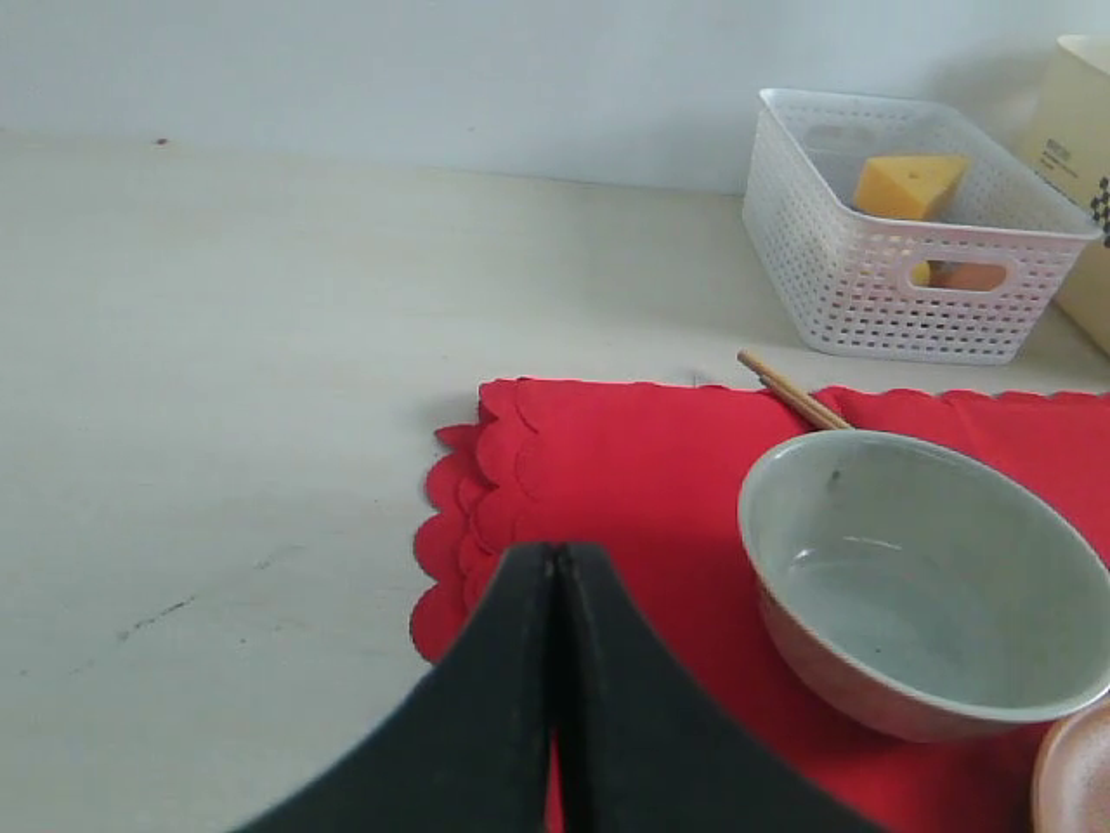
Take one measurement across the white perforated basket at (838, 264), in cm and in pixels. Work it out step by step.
True span ≈ 22.3 cm
Edges: (742, 216), (1084, 244)
Span in pixels = √((1084 - 742)² + (244 - 216)²) = 343 px
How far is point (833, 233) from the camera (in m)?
0.46
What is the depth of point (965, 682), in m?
0.31
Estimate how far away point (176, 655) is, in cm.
29.8
